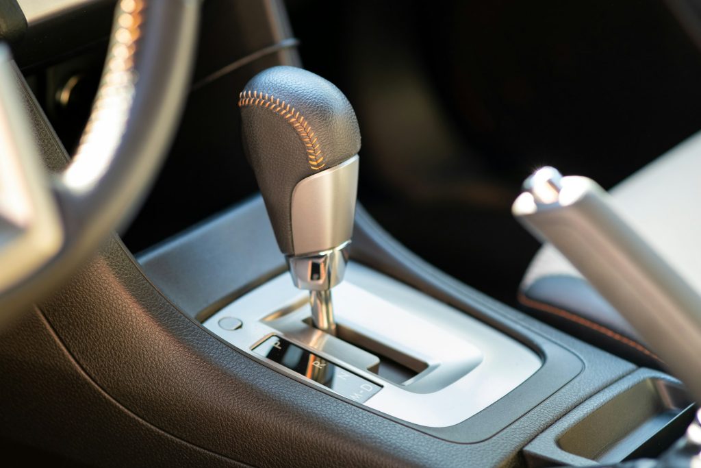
range to the storage compartment located at <632, 423>	63.8 centimeters.
